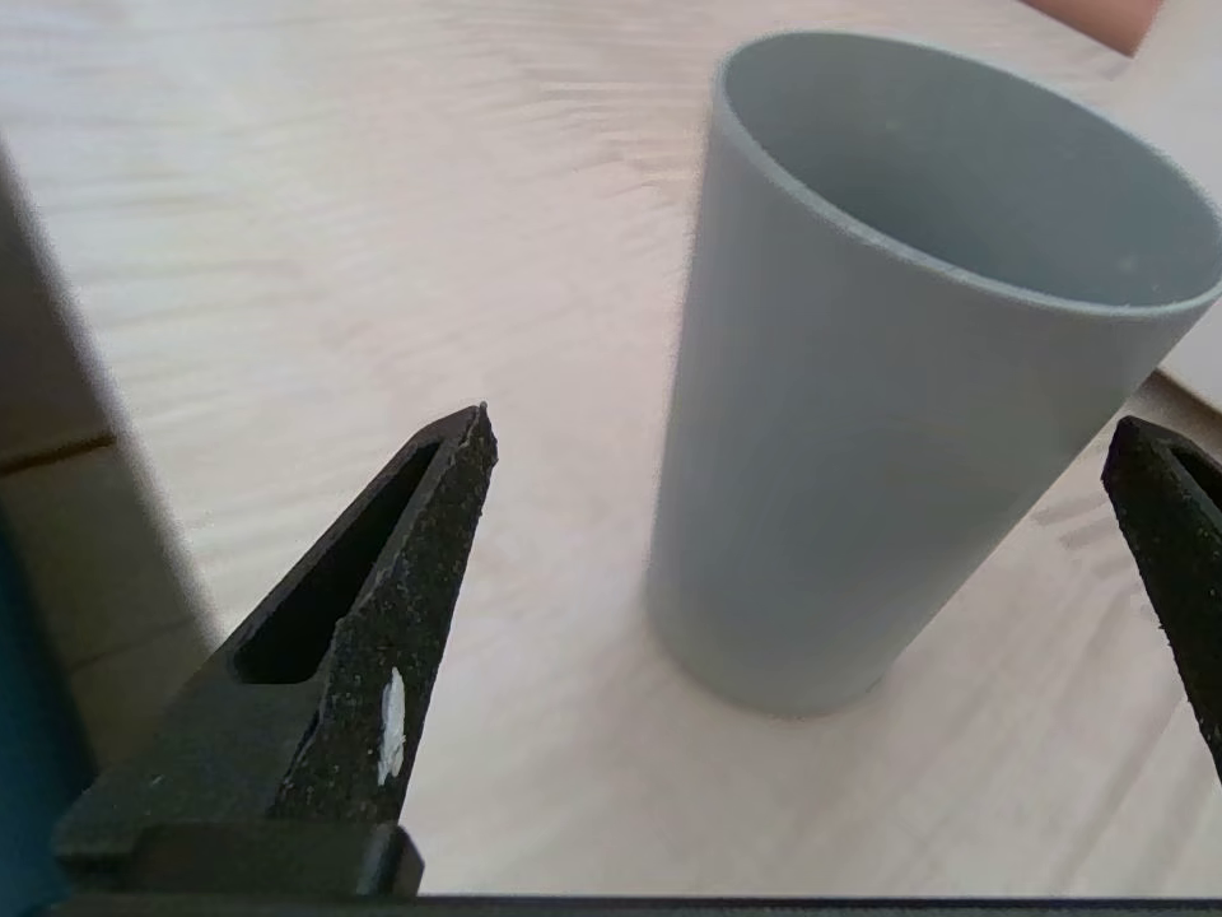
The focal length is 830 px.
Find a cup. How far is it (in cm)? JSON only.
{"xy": [889, 382], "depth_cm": 11.6}
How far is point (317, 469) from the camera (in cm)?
21.2
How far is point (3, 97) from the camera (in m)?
0.31
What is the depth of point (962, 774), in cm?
18.7
